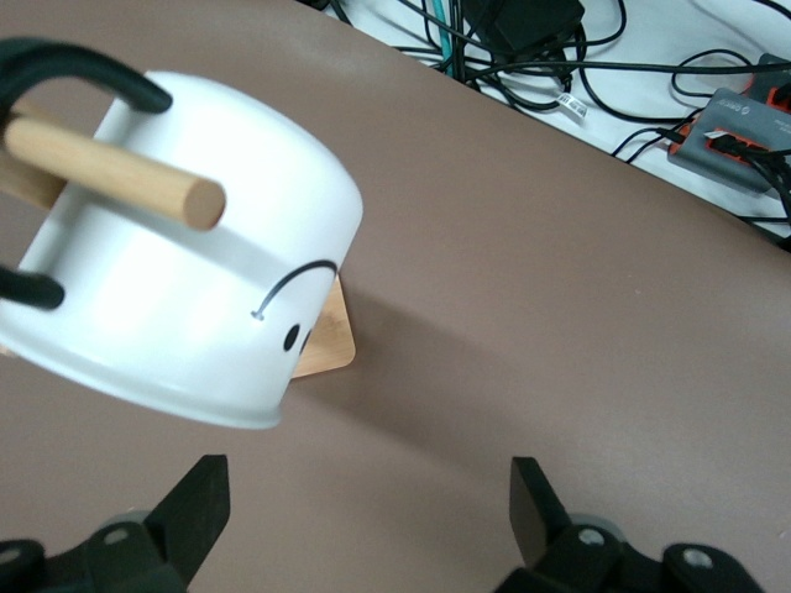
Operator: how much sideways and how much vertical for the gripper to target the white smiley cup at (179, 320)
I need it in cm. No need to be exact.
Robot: left by 5 / up by 6
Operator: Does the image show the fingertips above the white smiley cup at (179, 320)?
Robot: no
